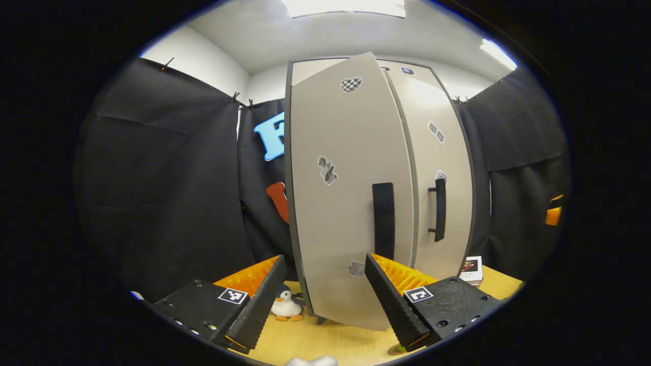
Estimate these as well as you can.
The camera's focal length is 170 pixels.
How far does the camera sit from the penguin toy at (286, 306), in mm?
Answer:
486 millimetres
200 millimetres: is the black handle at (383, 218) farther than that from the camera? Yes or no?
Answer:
yes
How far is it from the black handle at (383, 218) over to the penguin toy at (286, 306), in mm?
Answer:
602 millimetres
